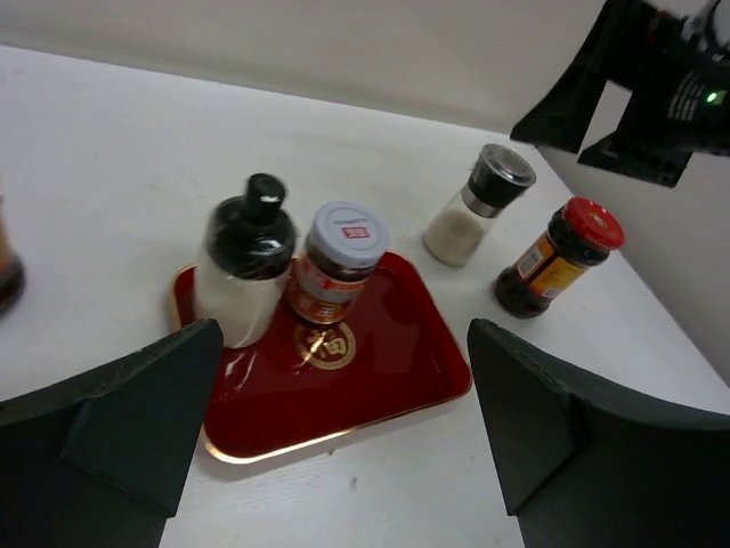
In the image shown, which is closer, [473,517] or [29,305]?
[29,305]

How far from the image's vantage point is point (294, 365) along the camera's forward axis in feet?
1.184

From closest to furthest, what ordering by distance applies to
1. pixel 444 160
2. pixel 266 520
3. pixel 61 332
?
pixel 266 520, pixel 61 332, pixel 444 160

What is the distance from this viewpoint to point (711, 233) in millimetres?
639

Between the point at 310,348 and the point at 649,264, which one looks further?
the point at 649,264

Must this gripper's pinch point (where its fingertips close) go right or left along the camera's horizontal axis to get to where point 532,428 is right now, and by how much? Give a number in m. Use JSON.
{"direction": "right", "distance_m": 0.042}

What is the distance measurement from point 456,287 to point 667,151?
237 mm

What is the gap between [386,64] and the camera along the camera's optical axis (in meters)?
0.664

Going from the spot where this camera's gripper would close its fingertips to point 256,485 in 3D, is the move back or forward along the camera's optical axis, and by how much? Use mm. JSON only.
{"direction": "forward", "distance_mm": 147}

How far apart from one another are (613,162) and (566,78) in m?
0.072

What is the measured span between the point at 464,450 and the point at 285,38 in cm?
54.8

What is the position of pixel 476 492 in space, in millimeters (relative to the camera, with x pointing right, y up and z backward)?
(95, -169, -352)

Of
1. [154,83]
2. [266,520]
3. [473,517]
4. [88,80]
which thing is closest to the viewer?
[266,520]

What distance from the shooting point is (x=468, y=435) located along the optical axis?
383 mm

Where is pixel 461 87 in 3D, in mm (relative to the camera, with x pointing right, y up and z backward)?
(175, 321, -737)

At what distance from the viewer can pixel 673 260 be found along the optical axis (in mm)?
684

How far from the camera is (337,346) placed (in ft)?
1.273

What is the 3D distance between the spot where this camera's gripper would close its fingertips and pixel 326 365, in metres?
0.229

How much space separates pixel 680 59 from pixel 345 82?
1.566ft

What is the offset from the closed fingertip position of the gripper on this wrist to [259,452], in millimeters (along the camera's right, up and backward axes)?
(-62, -101, -153)

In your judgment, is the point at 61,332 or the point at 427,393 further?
the point at 427,393

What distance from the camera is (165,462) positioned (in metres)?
0.111

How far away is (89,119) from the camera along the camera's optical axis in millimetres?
450

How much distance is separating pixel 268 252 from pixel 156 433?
17.9cm

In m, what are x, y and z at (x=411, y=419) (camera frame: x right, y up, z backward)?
(0.046, -0.116, -0.372)

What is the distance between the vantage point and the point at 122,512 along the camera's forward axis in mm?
91

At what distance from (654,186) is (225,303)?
2.342ft
